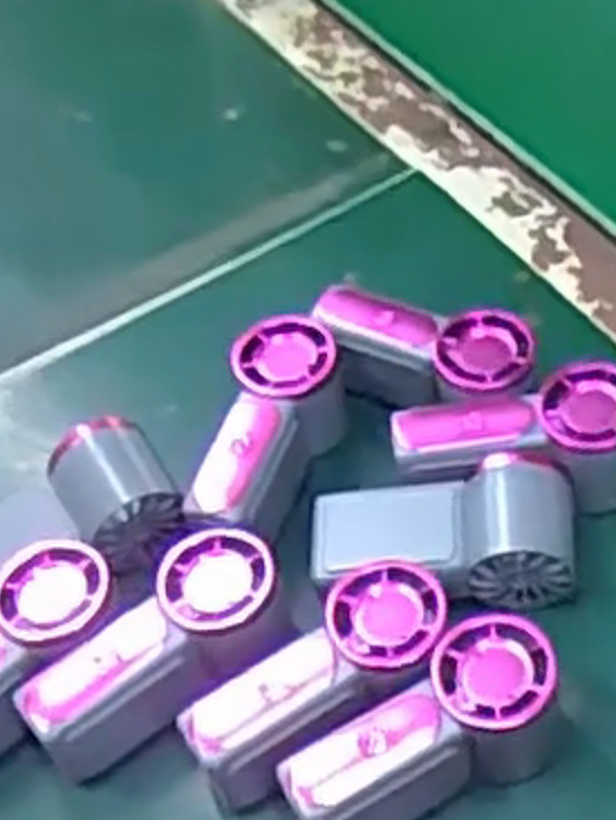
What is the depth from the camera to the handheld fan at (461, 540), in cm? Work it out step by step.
Edge pixels: (310, 535), (576, 535)
Real span across the view ~ 9.6 cm
Apparent span = 576 - 310 = 266 px
Focal length ~ 1410 px
Depth = focal length * real span / apparent span = 1410 * 9.6 / 266 = 50.9 cm
